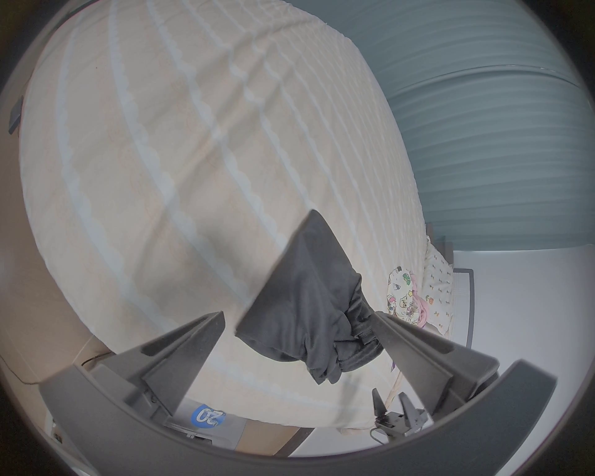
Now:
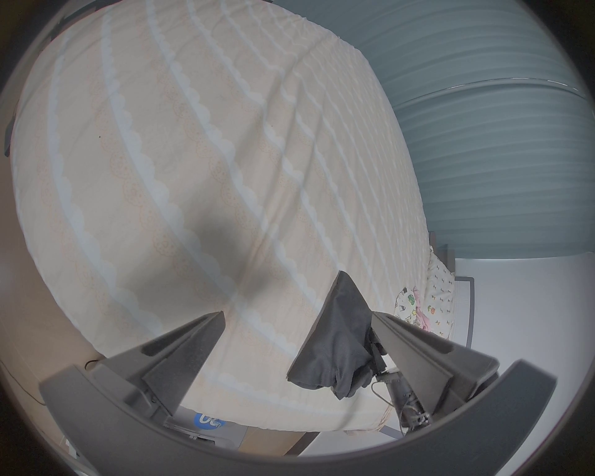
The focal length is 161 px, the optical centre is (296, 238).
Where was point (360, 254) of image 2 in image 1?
[338, 203]
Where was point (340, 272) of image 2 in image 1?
[312, 210]
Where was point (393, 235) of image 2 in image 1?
[381, 201]
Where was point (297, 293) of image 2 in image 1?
[250, 216]
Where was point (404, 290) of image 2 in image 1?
[399, 268]
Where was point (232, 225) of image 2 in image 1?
[180, 127]
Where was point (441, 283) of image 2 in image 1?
[439, 273]
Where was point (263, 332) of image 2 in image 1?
[199, 251]
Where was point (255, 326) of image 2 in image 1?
[188, 239]
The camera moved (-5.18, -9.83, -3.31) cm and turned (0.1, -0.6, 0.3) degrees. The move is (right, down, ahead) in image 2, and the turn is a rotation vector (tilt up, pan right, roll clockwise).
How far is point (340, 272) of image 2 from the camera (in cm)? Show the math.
In image 1: (312, 210)
Lens distortion: small
Corrected for the turn = (312, 210) rotated by (-0.1, 0.6, -0.3) degrees = (314, 210)
Parallax in y = 210 - 272 = -62 px
Pixels from centre = 210 - 238 = -28 px
Depth = (focal length × move down - pixels from centre × move ahead) / parallax = (161 × (-9.83) - (-28) × (-3.31)) / (-62) = (-1582.63 - 92.68) / (-62) = -1675.31 / (-62) = 27.0 cm
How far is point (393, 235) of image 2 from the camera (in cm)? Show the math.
In image 1: (381, 201)
Lens distortion: too large to triangulate
Depth ≈ 46.8 cm
